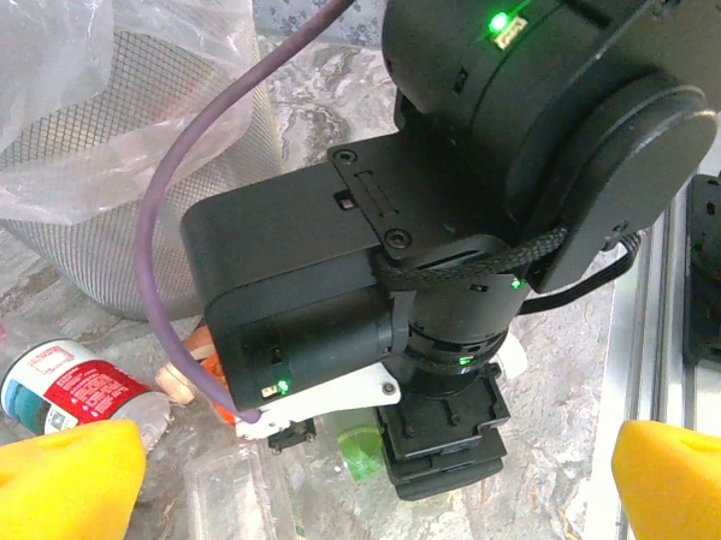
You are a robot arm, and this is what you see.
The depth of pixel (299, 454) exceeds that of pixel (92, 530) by 25.0 cm.
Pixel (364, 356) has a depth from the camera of 15.2 cm.
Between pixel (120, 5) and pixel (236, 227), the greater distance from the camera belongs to pixel (120, 5).
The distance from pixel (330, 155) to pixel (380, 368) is 11.0 cm.
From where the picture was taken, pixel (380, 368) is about 22.1 cm away.
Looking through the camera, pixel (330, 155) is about 15.1 cm away.
